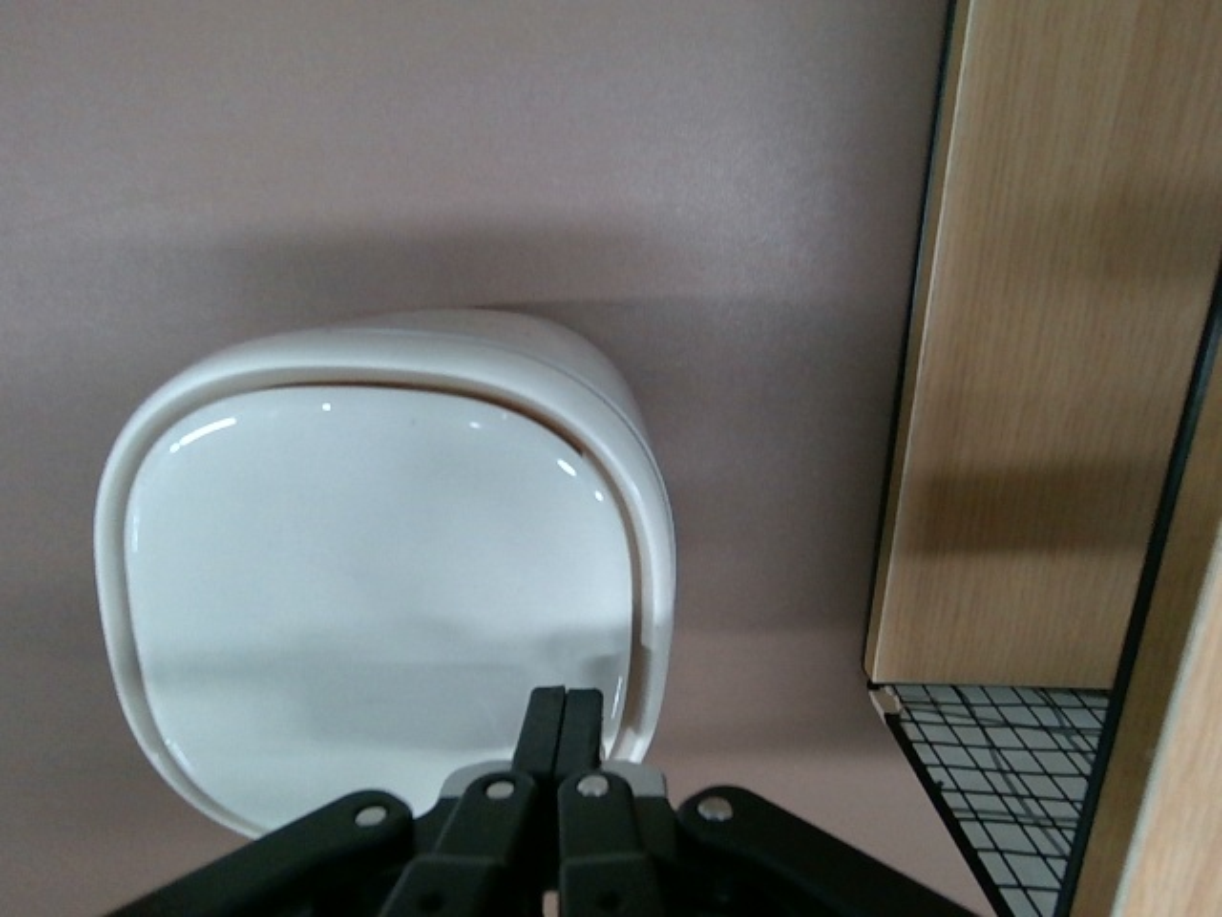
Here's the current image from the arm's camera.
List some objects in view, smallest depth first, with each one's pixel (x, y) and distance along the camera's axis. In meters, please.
1. wooden cabinet: [1072, 243]; 0.256 m
2. black wire rack: [1007, 770]; 0.270 m

